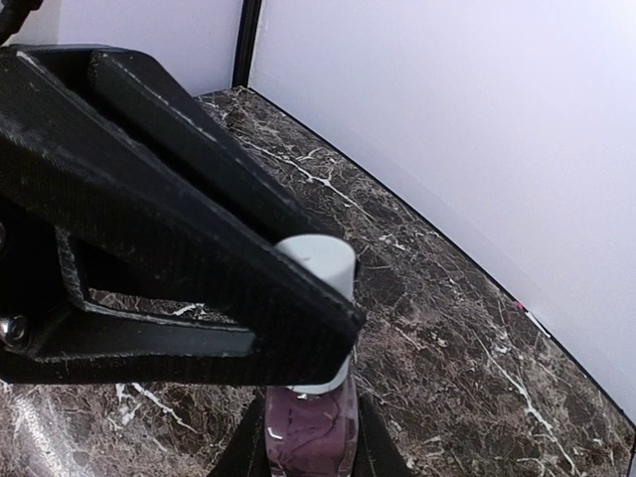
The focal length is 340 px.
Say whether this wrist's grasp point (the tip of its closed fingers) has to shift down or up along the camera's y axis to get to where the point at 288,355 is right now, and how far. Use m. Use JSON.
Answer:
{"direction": "up", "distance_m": 0.034}

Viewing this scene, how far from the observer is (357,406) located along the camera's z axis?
75mm

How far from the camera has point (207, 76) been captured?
71.2 cm

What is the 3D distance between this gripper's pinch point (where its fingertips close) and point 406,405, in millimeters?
301

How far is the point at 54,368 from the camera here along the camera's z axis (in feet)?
0.17

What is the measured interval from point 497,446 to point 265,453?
0.41 meters

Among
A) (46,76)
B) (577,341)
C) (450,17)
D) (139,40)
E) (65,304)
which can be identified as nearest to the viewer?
(46,76)

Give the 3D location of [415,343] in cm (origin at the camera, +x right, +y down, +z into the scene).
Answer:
(13.4, 12.9, 39.6)

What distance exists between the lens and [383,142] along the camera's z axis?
1.932 feet

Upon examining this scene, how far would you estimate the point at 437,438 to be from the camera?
0.32 metres

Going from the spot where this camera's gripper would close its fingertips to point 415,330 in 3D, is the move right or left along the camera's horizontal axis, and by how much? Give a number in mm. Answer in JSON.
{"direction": "right", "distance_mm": 136}

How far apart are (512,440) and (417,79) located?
544mm

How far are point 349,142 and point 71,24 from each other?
0.57m

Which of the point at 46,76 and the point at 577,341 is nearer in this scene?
the point at 46,76

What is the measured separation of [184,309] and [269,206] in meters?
0.33

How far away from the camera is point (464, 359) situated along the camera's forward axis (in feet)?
1.29

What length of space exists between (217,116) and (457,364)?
0.59 m

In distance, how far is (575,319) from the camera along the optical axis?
438mm

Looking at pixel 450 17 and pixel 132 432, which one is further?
pixel 450 17

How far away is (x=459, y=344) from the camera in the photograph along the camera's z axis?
408 millimetres

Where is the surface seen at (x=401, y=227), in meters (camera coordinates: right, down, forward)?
(0.149, -0.019, 0.530)

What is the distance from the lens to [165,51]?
1.924 ft

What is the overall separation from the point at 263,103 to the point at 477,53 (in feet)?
1.47

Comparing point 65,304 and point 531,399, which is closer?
point 65,304

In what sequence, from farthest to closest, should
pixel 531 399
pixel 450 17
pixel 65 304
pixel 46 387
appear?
1. pixel 450 17
2. pixel 531 399
3. pixel 46 387
4. pixel 65 304

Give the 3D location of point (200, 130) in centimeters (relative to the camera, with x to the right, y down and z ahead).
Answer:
(-2.2, -2.2, 6.4)

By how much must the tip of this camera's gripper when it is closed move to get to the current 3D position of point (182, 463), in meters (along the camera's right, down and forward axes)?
(-0.116, 0.154, 0.158)
